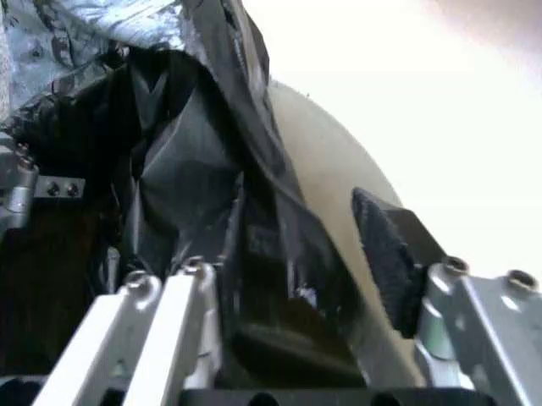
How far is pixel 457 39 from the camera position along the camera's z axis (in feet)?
0.97

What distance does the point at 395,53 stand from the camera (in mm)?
341

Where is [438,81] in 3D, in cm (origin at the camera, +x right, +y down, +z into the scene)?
(20.2, -10.8, 32.0)

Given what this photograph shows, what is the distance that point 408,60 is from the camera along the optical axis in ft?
1.09

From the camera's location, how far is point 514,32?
263 millimetres

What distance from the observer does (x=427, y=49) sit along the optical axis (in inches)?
12.47

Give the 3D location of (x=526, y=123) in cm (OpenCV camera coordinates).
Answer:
(27.2, -6.3, 28.2)

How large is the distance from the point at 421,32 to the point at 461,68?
54 mm

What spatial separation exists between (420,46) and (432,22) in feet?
0.07

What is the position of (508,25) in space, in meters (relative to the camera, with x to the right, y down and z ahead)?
(0.236, -0.130, 0.264)

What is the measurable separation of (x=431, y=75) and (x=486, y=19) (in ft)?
0.20

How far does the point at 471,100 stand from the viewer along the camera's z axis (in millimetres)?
306

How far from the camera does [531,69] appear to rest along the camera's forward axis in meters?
0.27

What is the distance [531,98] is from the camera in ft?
0.89

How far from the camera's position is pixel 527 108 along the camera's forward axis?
10.93 inches

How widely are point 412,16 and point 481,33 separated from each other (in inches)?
2.80
